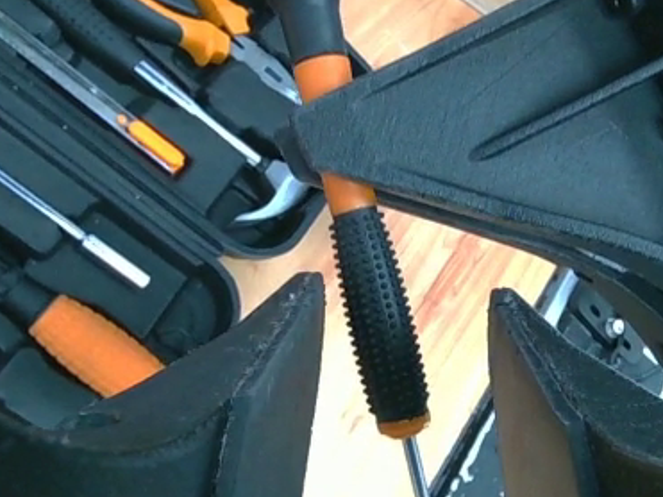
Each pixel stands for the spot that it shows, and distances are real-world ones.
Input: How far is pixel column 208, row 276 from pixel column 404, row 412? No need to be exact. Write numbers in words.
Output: twenty-two centimetres
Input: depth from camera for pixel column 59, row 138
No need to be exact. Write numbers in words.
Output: thirty-two centimetres
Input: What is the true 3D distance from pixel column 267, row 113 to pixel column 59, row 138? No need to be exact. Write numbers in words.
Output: ten centimetres
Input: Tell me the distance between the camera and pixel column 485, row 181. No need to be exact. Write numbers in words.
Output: fourteen centimetres
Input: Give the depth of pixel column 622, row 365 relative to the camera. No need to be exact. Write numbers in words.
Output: forty-eight centimetres
